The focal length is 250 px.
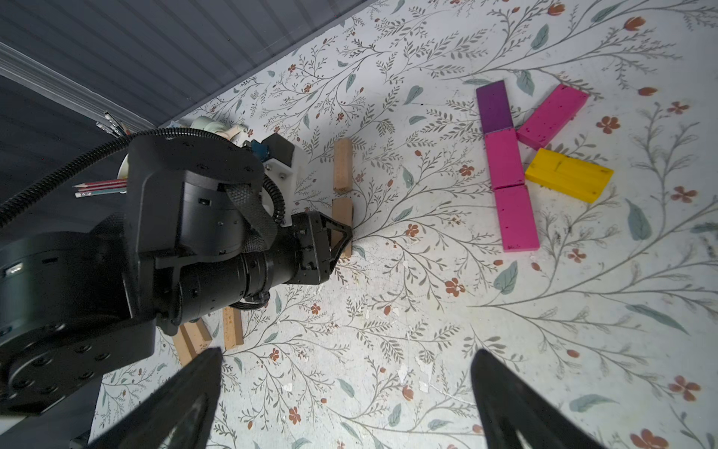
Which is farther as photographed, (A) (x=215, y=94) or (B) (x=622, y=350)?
(A) (x=215, y=94)

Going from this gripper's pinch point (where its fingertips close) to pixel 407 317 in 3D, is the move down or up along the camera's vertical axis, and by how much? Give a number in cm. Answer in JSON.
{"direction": "down", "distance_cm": 5.3}

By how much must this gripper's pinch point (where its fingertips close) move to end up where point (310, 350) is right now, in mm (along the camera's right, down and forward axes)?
(-49, 110, 239)

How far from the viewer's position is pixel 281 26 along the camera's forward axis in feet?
1.64

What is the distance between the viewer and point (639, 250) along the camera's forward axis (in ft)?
0.70

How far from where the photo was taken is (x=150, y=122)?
0.76m

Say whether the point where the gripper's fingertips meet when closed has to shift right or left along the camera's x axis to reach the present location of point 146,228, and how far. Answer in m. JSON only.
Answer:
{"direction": "left", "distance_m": 0.107}

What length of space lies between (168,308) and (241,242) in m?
0.06

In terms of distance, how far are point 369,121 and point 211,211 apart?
0.30m

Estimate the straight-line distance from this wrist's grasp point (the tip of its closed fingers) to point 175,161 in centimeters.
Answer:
12.6

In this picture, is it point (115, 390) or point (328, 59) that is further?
point (115, 390)

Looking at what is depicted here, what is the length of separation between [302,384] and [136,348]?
9.32 inches

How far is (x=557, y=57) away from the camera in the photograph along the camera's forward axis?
0.28m

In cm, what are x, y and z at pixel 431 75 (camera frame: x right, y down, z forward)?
(11.8, -18.8, 35.1)

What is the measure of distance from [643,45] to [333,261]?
36.7 cm

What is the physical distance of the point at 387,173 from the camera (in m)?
0.35

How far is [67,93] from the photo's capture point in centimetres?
62.0

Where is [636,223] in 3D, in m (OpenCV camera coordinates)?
(0.252, 0.003, 0.219)

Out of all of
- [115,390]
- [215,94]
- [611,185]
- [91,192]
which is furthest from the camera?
[215,94]

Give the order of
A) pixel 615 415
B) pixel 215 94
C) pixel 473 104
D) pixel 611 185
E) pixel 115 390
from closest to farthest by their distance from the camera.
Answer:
pixel 615 415 → pixel 611 185 → pixel 473 104 → pixel 115 390 → pixel 215 94

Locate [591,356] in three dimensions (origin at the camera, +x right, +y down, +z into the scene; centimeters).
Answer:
(20.6, 10.7, 21.2)

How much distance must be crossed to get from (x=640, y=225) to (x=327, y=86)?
431 millimetres

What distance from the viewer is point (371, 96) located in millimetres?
393

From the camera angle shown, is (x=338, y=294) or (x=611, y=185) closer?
(x=611, y=185)

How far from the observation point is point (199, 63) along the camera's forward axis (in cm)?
57.7

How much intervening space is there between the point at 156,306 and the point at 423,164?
0.979 feet

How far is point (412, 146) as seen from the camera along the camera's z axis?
33.9 cm
